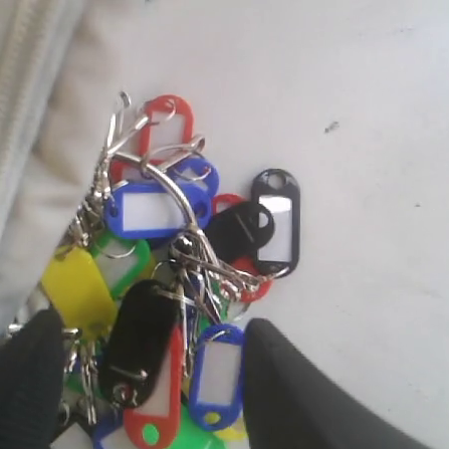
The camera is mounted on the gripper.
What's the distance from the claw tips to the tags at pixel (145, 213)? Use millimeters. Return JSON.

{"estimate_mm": 84}

